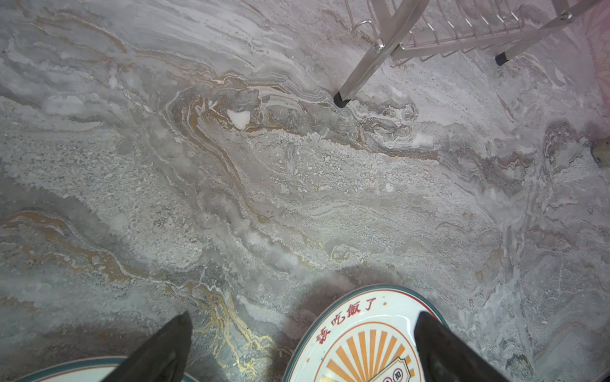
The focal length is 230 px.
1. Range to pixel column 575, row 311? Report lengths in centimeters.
35 cm from the camera.
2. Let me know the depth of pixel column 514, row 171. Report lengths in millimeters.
Its depth is about 350 mm.
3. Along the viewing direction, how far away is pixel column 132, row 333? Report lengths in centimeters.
Close to 17 cm.
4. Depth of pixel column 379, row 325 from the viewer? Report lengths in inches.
That's 9 in.
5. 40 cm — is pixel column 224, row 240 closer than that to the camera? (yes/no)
yes
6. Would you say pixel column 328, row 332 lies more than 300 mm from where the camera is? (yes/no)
no
